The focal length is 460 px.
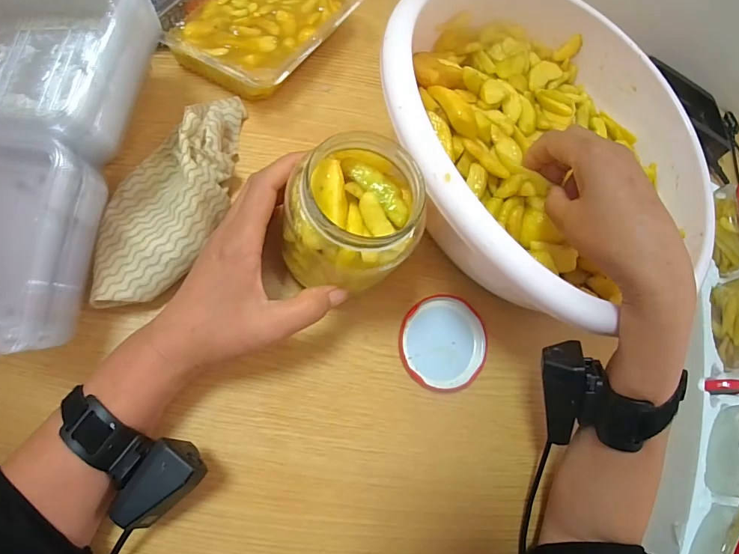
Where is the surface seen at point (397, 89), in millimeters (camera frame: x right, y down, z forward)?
(21, -113, 263)

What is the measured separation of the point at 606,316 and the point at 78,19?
421mm

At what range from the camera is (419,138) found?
0.254 m

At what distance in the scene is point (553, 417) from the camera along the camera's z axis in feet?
0.965

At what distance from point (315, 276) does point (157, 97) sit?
8.90 inches

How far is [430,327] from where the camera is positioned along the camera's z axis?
1.153 ft

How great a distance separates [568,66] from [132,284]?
1.454 feet

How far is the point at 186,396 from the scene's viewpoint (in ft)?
0.977

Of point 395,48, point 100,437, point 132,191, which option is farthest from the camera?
point 132,191

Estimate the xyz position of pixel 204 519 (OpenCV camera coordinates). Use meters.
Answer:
(-0.111, 0.173, 0.279)

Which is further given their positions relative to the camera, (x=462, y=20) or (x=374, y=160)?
(x=462, y=20)

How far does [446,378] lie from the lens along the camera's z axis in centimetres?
34.7

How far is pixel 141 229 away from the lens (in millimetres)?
294

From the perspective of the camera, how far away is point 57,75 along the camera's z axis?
0.256 meters

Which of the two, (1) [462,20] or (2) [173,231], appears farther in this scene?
(1) [462,20]

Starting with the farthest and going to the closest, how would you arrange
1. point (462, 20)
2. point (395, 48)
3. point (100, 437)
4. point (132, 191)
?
point (462, 20), point (132, 191), point (395, 48), point (100, 437)

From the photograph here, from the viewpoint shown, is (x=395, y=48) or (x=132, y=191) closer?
(x=395, y=48)

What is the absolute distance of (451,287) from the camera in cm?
36.8

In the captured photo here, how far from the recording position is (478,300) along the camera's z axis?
1.221 ft

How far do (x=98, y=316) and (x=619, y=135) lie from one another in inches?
19.59

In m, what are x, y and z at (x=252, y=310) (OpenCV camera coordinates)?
(-0.068, 0.020, 0.262)

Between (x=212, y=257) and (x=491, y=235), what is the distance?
16.1 centimetres

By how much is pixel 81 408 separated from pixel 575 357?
317 millimetres
